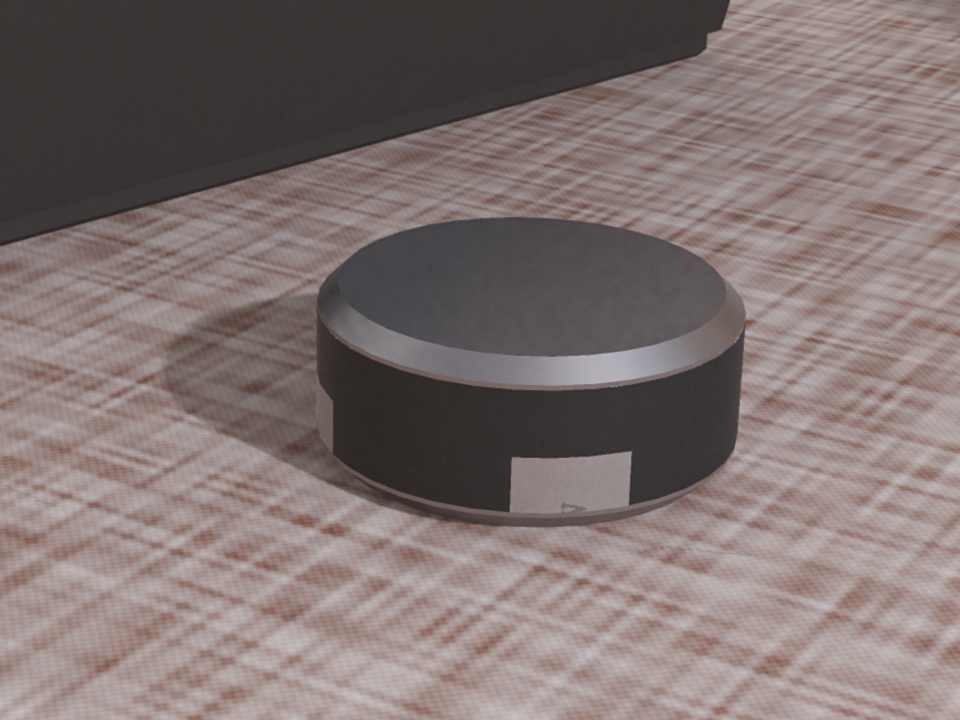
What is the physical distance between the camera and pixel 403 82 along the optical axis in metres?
0.674

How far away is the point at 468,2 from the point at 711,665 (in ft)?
0.980

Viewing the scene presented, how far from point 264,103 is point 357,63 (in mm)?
32

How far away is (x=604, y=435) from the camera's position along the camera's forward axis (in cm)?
45.6

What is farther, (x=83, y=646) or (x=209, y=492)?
(x=209, y=492)

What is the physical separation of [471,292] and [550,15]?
0.240 meters

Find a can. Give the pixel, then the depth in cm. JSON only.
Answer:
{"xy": [529, 370], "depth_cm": 45.1}

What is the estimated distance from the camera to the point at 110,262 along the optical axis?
591 mm

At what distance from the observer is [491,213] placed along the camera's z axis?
631 millimetres

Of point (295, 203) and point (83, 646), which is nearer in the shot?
point (83, 646)

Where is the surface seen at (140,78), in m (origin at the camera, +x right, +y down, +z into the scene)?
(-0.083, -0.068, 0.600)

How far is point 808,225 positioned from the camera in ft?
2.063

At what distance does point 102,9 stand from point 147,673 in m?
0.216

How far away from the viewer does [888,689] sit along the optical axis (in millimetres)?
414

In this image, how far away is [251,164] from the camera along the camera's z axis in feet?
2.125

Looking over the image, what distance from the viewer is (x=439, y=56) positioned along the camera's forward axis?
26.72 inches

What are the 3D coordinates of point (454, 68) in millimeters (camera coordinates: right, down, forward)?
(-7, -81, 687)

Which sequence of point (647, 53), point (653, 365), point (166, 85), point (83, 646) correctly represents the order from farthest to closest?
point (647, 53) > point (166, 85) > point (653, 365) > point (83, 646)
